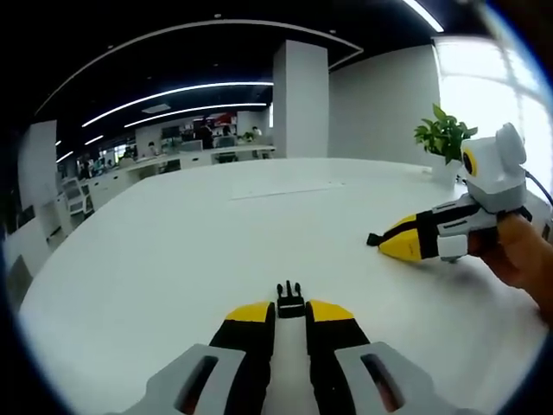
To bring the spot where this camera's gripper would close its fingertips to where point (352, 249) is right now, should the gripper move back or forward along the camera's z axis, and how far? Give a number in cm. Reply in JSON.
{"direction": "forward", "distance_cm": 5.1}

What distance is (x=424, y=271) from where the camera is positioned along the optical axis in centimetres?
13.4

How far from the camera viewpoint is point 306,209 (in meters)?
0.267

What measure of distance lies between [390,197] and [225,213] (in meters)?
0.316

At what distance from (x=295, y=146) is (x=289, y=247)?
257.0 centimetres

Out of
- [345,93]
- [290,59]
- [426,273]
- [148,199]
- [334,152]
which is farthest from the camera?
[334,152]

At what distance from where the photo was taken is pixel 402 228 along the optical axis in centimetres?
16.0

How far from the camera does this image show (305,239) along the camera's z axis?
194 millimetres

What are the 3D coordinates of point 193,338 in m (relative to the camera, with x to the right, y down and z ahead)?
(-0.057, 0.077, 0.085)

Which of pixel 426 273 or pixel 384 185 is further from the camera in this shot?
pixel 384 185

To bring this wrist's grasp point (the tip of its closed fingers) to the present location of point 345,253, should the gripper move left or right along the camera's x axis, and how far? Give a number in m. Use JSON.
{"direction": "right", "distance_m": 0.063}

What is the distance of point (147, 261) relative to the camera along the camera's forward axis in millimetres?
146

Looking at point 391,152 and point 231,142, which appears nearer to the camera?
point 391,152

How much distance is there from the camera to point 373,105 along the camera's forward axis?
2.195 meters

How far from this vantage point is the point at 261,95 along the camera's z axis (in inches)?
161.51

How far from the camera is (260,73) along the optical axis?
3.132 meters

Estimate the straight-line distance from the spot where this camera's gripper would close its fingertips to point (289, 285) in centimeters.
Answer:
0.9

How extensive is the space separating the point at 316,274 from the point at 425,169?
114.7 centimetres

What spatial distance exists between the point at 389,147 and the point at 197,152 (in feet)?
8.503

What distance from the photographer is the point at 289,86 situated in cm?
215.8

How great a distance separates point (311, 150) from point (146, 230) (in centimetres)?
268.5

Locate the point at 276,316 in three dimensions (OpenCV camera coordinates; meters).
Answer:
(-0.005, 0.066, 0.107)

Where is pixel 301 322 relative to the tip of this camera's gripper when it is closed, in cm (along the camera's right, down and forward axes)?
(1.4, 1.8, -2.1)

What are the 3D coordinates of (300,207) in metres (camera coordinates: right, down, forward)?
(0.024, -0.011, 0.272)

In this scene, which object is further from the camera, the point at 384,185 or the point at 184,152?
the point at 184,152

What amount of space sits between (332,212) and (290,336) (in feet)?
0.642

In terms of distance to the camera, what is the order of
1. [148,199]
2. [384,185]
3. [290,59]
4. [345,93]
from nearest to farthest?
[148,199]
[384,185]
[290,59]
[345,93]
